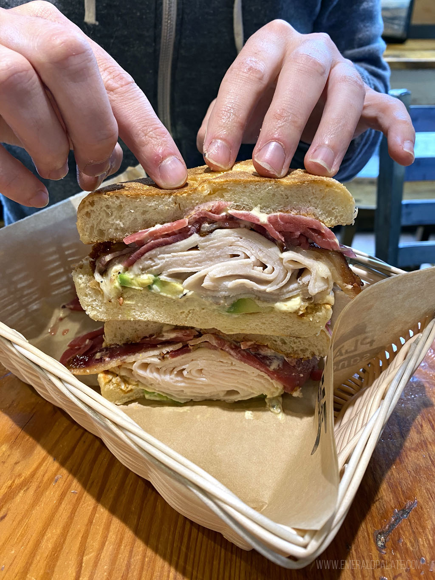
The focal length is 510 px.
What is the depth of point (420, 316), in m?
0.244
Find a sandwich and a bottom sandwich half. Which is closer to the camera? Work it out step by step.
Sandwich: pixel (217, 252), depth ~ 23.2 cm
Bottom sandwich half: pixel (193, 362), depth ~ 26.2 cm
Compare the depths: 23.2 < 26.2
Closer: sandwich
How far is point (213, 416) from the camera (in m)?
0.262
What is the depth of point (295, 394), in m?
0.266
